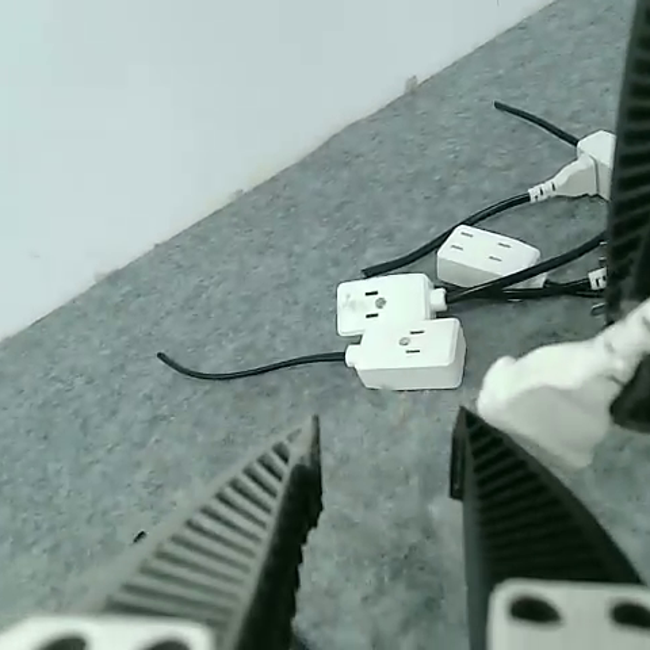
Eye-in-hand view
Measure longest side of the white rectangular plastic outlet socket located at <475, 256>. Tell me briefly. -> About 43 millimeters.
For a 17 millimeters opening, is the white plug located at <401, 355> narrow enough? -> No.
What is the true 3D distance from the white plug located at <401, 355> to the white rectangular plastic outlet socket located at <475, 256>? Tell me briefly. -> It comes to 70 millimeters.
